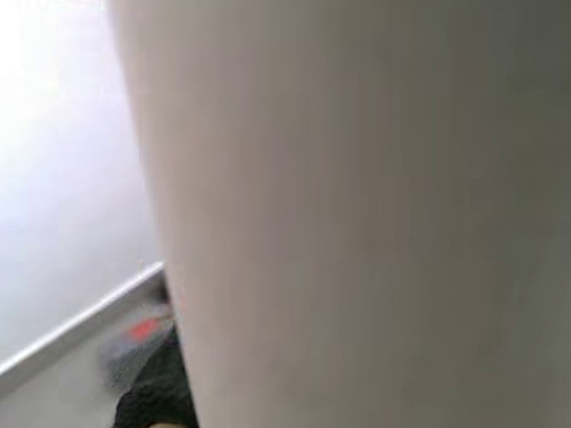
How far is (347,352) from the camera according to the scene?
0.044m

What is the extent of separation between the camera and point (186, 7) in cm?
3.9

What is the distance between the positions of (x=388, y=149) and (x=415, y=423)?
2.5 centimetres

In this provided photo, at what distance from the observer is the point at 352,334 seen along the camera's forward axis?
0.043 m

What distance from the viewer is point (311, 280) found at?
42mm

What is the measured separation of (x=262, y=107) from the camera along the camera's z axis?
0.039 meters

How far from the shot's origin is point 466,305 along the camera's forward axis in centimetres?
4.1

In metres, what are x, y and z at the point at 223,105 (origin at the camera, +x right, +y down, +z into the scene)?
(-0.005, -0.008, 0.040)

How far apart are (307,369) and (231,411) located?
0.012 metres

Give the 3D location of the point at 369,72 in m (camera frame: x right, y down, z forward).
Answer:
(0.006, -0.010, 0.036)

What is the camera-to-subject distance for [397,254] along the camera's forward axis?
0.131ft

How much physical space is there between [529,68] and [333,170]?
0.59 inches

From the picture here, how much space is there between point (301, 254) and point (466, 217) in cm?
1.3

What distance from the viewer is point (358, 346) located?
0.142ft

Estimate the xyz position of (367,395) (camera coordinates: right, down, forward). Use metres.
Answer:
(0.007, 0.016, 0.045)

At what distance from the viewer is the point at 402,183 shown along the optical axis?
0.125 feet

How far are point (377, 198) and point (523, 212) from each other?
1.1 centimetres
